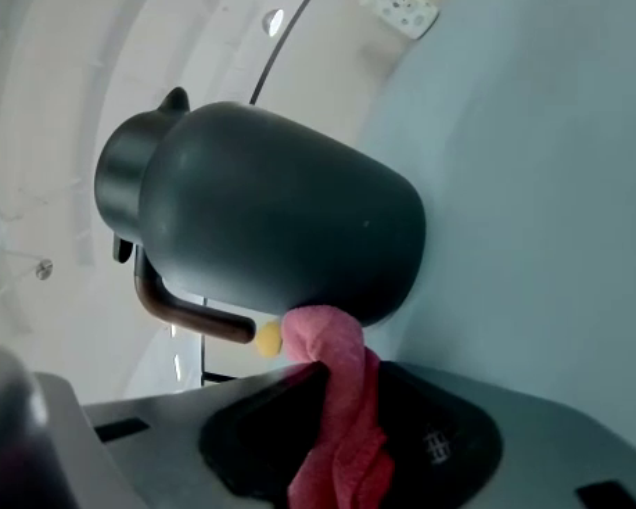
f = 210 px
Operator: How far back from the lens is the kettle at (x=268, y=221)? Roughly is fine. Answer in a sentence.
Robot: The picture puts the kettle at (x=268, y=221) at a depth of 10 cm.
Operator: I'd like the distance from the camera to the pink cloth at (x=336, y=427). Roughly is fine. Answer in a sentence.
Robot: From the viewpoint of this photo, the pink cloth at (x=336, y=427) is 8 cm away.
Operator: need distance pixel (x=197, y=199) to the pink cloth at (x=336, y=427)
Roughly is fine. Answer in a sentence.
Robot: The straight-line distance between pixel (x=197, y=199) and the pink cloth at (x=336, y=427) is 12 cm.
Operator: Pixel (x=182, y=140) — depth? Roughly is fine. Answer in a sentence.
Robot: Relative to the camera, pixel (x=182, y=140) sits at a depth of 9 cm.
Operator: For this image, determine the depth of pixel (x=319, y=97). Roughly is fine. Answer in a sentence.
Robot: Seen from the camera, pixel (x=319, y=97) lies at a depth of 39 cm.
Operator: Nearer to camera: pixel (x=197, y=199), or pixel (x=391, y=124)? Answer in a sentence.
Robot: Of pixel (x=197, y=199) and pixel (x=391, y=124), nearest the camera position is pixel (x=197, y=199).
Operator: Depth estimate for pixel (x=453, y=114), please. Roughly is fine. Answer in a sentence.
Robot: Pixel (x=453, y=114) lies at roughly 13 cm from the camera.
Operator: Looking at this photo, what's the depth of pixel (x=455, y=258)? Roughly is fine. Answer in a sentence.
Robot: The range from the camera to pixel (x=455, y=258) is 10 cm.
